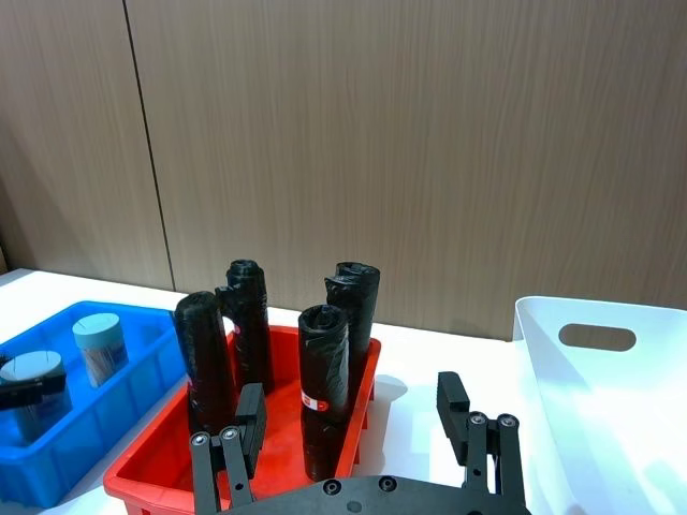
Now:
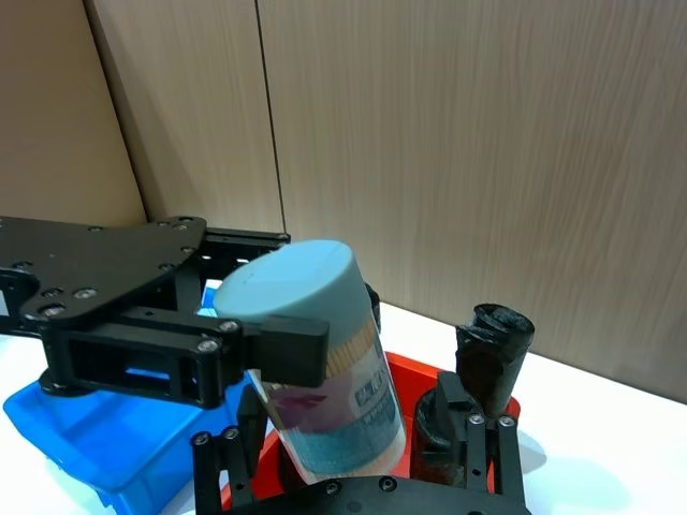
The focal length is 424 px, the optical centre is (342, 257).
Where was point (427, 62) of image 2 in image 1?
[285, 98]
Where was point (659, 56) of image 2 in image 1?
[436, 93]
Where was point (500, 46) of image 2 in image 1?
[337, 85]
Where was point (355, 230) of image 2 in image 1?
[236, 242]
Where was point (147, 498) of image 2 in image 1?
[55, 473]
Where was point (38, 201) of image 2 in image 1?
out of view
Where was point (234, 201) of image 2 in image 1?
[113, 230]
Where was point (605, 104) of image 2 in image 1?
[411, 125]
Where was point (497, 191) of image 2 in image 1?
[348, 194]
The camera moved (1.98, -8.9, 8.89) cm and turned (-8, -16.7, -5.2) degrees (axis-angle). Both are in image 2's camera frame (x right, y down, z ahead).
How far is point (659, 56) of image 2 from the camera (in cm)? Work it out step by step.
Match in image 1: (436, 93)
Lens distortion: small
Without the rotation = (436, 93) rotated by (8, 16.7, 5.2) degrees = (614, 11)
Disparity in x = 614 - 659 = -45 px
Pixels from centre = 614 - 342 = 272 px
Depth = (focal length × move right - pixels from centre × move ahead) / disparity = (424 × 1.98 - 272 × 8.89) / (-45) = (839.52 - 2418.08) / (-45) = -1578.56 / (-45) = 35.1 cm
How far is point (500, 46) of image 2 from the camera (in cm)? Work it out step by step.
Match in image 1: (337, 85)
Lens distortion: small
Without the rotation = (337, 85) rotated by (8, 16.7, 5.2) degrees = (489, 7)
Disparity in y = 7 - 46 = -39 px
Pixels from centre = 7 - 257 = -250 px
Depth = (focal length × move down - pixels from centre × move ahead) / disparity = (424 × (-8.9) - (-250) × 8.89) / (-39) = (-3773.6 - (-2222.5)) / (-39) = -1551.1 / (-39) = 39.8 cm
